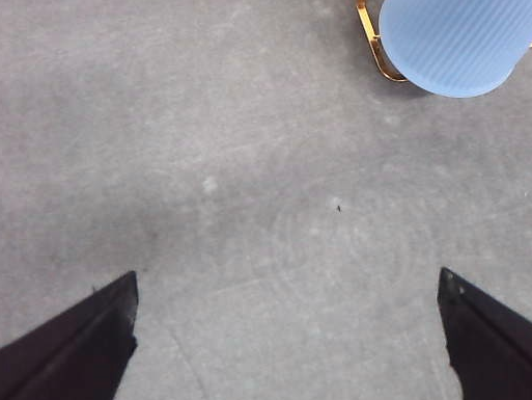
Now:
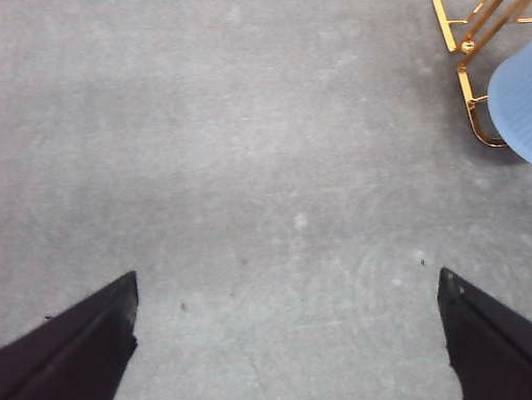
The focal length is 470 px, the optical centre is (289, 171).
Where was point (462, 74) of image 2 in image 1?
[361, 11]
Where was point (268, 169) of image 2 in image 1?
[169, 137]
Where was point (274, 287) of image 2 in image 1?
[188, 256]
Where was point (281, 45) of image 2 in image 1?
[169, 4]
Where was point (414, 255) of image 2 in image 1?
[329, 202]
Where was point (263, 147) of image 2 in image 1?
[162, 114]
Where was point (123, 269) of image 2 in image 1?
[25, 262]
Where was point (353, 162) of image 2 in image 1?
[258, 117]
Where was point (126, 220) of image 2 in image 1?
[21, 211]
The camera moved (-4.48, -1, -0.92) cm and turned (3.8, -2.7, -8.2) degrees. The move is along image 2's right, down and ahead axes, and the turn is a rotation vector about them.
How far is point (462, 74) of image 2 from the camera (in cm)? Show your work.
In image 1: (361, 11)
Lens distortion: small
Corrected for the turn = (361, 11) rotated by (-3.8, 2.7, 8.2) degrees = (402, 57)
Disparity in x = 402 − 462 = -60 px
Pixels from centre = 402 − 289 = 113 px
Depth = (focal length × move right − pixels from centre × move ahead) ÷ disparity = (470 × (-4.48) − 113 × (-0.92)) ÷ (-60) = (-2105.6 − (-103.96)) ÷ (-60) = -2001.64 ÷ (-60) = 33.4 cm
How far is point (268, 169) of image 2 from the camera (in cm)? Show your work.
In image 1: (169, 137)
Lens distortion: small
Corrected for the turn = (169, 137) rotated by (-3.8, 2.7, 8.2) degrees = (196, 153)
Disparity in x = 196 − 268 = -72 px
Pixels from centre = 196 − 289 = -93 px
Depth = (focal length × move right − pixels from centre × move ahead) ÷ disparity = (470 × (-4.48) − (-93) × (-0.92)) ÷ (-72) = (-2105.6 − 85.56) ÷ (-72) = -2191.16 ÷ (-72) = 30.4 cm
